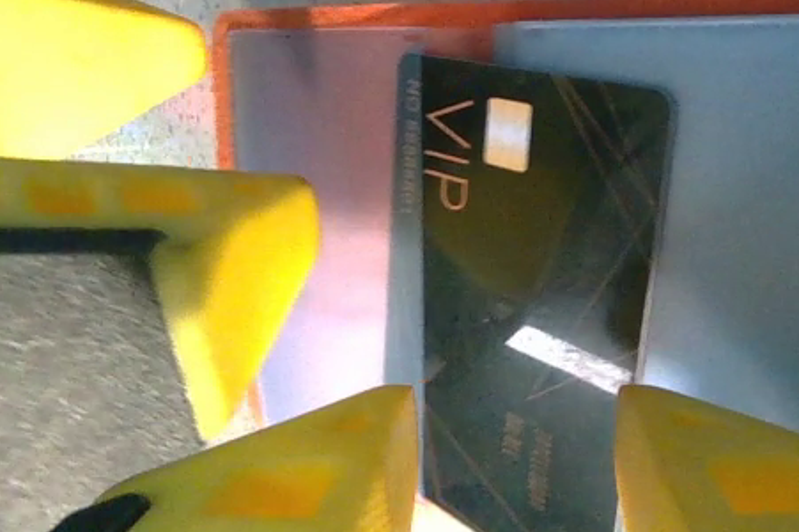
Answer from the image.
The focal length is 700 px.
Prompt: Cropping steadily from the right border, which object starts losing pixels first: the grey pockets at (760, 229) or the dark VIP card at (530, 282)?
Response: The grey pockets.

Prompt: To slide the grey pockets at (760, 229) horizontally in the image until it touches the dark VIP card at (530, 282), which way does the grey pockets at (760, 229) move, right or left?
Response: Left.

